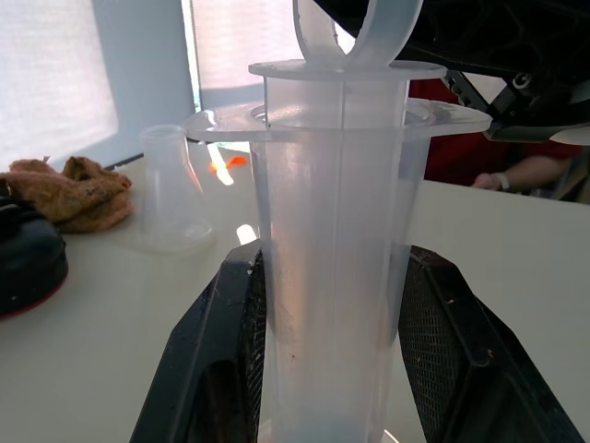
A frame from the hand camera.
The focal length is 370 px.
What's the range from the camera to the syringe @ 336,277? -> 81 millimeters
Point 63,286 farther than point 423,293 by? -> 318 millimeters
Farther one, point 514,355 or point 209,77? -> point 209,77
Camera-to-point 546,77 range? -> 83 millimeters
